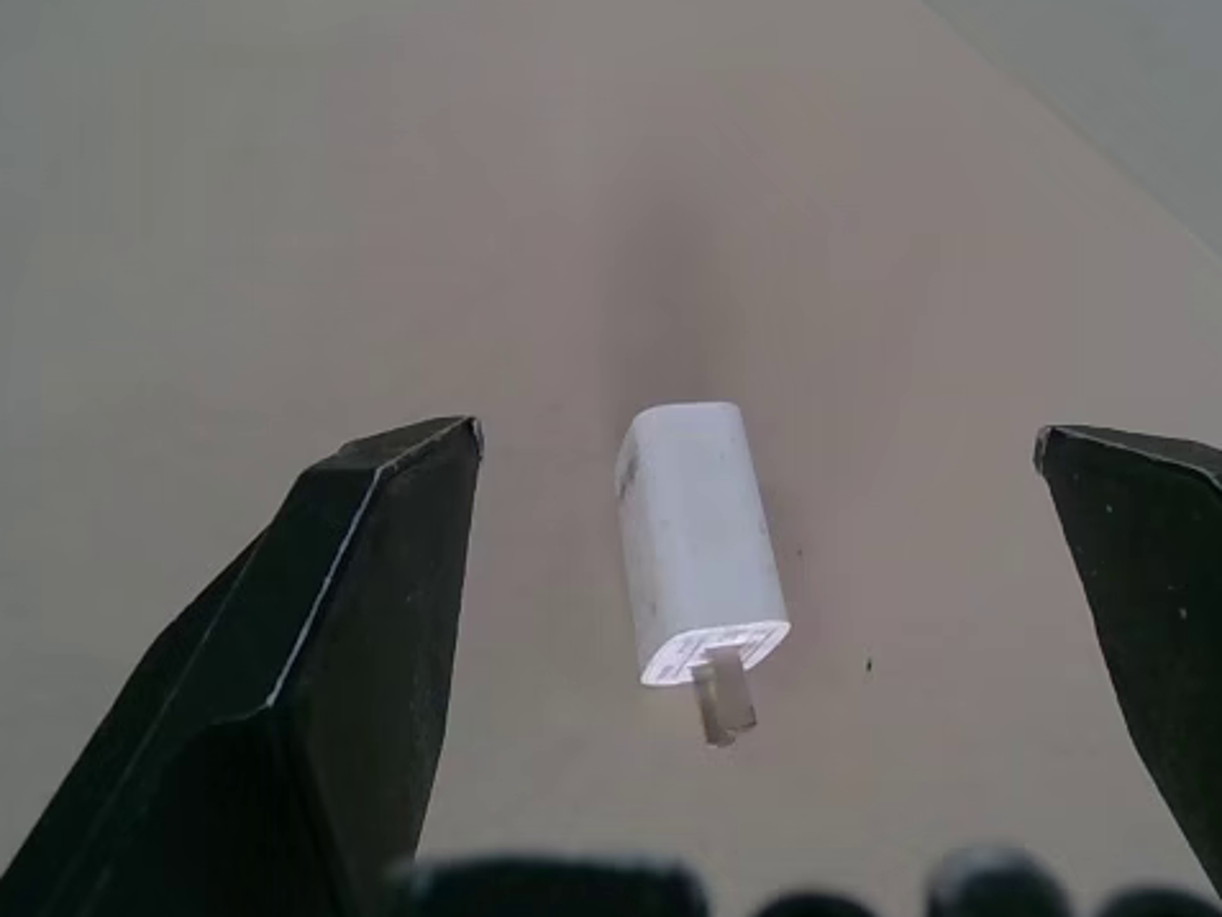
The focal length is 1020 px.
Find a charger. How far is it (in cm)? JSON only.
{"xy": [703, 544], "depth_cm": 18.9}
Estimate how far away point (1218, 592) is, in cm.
7.3
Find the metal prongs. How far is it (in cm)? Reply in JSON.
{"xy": [723, 695], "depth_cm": 19.5}
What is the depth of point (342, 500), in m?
0.072
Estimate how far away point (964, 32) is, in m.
0.330
